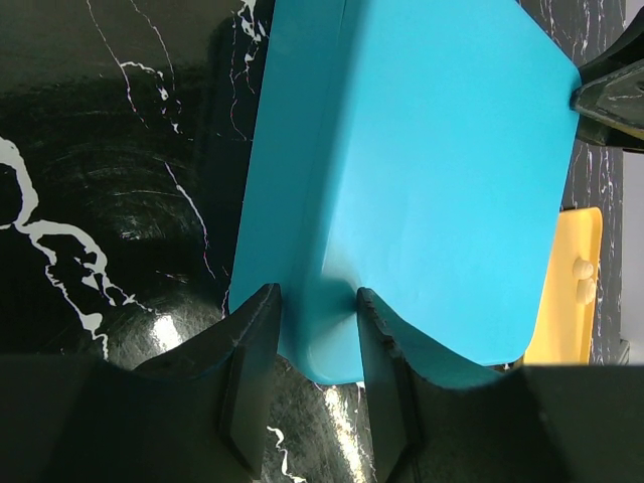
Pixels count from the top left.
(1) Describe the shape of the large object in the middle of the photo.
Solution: Box-shaped with rounded edges
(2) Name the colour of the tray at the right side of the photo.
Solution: The tray is yellow-orange.
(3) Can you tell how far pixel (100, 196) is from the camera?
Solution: The z-distance from the camera to pixel (100, 196) is 0.146m.
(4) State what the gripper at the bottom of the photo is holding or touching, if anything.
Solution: Its two fingers are at the rounded corner of a smooth blue box-like object.
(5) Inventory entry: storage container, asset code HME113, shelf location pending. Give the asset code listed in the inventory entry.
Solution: HME113
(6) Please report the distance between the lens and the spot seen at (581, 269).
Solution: In camera coordinates, the spot seen at (581, 269) has a depth of 0.489m.
